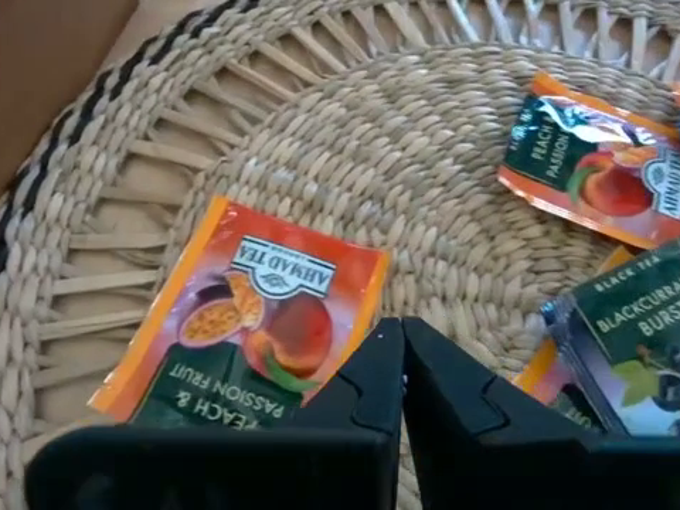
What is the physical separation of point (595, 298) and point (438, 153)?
74 mm

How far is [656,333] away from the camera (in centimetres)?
12.9

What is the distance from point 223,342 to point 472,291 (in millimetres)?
79

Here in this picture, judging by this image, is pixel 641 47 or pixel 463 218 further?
pixel 641 47

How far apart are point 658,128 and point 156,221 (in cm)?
19.1

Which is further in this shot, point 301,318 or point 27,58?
point 27,58

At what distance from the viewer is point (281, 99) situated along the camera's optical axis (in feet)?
0.605

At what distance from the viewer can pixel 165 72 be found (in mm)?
185

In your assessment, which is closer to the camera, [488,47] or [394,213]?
[394,213]

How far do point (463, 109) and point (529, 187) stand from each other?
46mm

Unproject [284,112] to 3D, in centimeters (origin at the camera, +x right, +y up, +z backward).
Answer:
(-2.2, 5.6, -18.0)

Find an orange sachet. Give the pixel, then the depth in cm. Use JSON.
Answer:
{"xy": [248, 333], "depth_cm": 13.5}

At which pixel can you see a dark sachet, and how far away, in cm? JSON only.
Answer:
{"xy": [660, 333], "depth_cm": 12.9}

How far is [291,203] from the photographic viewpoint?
0.526ft

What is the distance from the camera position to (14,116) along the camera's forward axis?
16.5 cm

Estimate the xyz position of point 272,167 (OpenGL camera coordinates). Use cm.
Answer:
(-2.4, 3.2, -16.7)

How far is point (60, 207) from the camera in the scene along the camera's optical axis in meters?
0.156

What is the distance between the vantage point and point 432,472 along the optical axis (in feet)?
0.242

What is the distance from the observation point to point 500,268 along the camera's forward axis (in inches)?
5.92
